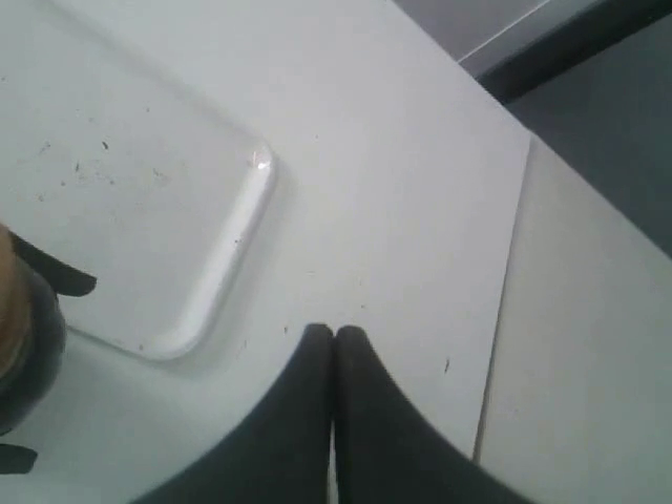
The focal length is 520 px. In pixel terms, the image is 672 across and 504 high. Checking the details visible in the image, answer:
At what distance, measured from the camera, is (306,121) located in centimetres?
47.7

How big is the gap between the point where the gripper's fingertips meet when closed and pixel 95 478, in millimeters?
258

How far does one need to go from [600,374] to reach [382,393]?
0.62m

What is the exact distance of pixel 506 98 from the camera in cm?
111.8

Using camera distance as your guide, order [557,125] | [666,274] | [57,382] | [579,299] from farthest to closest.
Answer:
[557,125] > [666,274] > [579,299] > [57,382]

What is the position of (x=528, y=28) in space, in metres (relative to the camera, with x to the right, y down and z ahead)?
(0.389, -0.405, 1.048)

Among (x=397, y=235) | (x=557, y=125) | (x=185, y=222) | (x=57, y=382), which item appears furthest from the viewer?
(x=557, y=125)

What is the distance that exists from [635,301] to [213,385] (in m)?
0.60

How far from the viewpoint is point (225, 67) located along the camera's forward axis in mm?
445

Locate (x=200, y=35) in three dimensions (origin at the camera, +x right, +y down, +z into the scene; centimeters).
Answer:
(-11.4, -16.5, 44.0)

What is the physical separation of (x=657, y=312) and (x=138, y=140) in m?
0.71

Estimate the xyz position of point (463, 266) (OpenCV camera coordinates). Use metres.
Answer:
(0.133, 0.037, 0.536)

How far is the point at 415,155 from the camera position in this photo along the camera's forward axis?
546 millimetres

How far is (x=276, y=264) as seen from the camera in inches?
16.30

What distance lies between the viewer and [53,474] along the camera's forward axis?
0.29m

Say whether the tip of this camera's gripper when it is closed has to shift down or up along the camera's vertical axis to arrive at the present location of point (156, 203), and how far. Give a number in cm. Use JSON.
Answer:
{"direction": "up", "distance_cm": 5.2}

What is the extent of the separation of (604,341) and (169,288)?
1.743ft

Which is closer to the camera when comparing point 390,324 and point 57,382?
point 57,382

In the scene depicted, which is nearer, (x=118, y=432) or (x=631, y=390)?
(x=118, y=432)

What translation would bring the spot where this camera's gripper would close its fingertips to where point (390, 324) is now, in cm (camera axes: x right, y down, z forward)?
(5.0, 5.2, 33.8)

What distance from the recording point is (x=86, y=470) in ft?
1.00

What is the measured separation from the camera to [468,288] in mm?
530

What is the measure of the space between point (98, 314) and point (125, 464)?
0.09 m

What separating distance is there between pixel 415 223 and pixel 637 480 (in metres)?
0.40

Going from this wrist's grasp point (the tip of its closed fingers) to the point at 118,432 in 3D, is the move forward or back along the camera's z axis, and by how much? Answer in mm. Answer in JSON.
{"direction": "forward", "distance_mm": 198}

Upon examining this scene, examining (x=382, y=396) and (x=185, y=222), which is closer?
(x=382, y=396)

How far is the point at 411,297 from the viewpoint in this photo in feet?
1.58
